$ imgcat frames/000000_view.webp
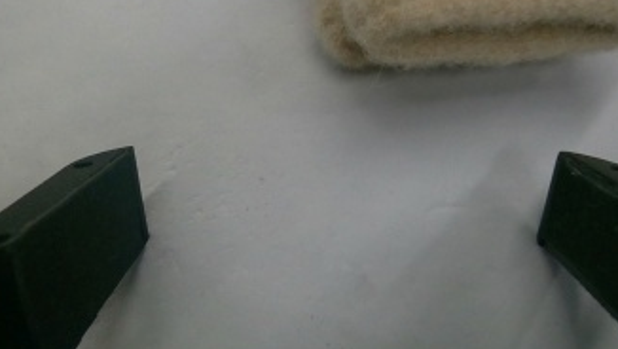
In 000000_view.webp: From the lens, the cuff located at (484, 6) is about 8 centimeters away.
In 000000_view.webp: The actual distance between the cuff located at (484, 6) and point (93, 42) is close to 10 centimeters.
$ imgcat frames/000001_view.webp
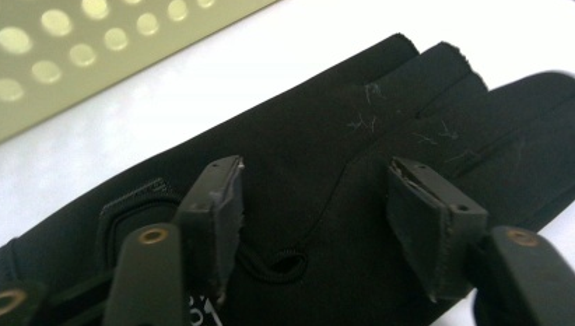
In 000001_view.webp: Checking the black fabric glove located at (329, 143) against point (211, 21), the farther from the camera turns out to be point (211, 21).
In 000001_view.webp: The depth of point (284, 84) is 14 centimeters.
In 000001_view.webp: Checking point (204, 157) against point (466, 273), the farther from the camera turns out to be point (204, 157).
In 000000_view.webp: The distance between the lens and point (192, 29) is 12 centimeters.
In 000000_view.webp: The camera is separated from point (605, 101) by 11 centimeters.
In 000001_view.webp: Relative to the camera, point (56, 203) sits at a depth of 12 centimeters.
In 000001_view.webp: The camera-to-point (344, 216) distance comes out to 10 centimeters.
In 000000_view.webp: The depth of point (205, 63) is 11 centimeters.
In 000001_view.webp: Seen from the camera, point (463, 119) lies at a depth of 12 centimeters.
